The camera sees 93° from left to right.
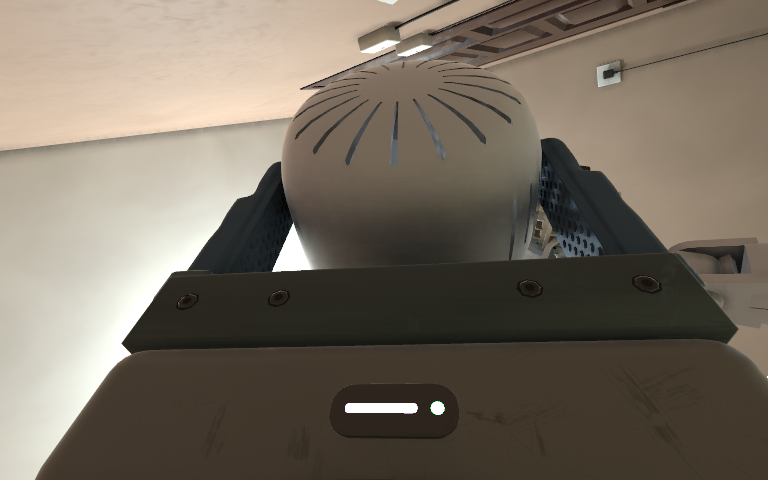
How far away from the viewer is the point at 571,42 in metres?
1.59

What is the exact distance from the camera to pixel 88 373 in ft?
3.97

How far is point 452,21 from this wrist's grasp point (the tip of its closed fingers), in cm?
83.9

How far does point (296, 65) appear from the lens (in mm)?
897

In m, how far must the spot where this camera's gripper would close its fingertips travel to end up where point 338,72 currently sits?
1.06

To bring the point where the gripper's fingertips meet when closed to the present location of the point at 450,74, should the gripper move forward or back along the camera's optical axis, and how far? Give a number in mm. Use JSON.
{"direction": "back", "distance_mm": 33}

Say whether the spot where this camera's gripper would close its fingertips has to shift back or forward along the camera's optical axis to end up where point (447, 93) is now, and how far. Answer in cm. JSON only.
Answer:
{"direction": "back", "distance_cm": 4.4}

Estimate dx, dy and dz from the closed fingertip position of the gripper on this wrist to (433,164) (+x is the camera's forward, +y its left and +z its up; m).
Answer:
(-0.058, -0.002, -0.009)

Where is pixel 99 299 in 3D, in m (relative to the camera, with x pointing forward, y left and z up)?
(1.241, 0.971, -0.203)

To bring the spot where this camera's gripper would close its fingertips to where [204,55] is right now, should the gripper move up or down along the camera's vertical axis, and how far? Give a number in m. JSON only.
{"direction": "up", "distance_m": 0.310}

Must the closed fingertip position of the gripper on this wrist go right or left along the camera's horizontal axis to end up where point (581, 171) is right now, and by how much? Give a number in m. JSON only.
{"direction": "right", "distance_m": 0.055}

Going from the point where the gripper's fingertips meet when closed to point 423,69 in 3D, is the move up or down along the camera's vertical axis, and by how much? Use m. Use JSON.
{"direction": "up", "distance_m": 0.032}

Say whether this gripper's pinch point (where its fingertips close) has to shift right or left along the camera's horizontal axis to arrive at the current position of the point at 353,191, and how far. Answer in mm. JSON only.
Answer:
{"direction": "left", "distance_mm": 21}

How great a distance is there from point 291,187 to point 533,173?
81 mm

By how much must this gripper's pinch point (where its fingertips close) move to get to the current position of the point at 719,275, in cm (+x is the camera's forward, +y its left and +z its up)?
(5.0, -18.2, -5.1)

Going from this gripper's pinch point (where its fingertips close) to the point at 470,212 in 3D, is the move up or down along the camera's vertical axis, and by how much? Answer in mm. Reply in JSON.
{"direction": "down", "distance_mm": 22}

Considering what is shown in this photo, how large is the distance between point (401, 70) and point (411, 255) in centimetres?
7.2

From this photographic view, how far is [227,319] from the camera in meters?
0.07

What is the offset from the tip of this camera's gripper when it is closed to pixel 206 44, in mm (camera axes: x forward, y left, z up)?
(458, 314, 302)

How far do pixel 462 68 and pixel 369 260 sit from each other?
0.261 ft
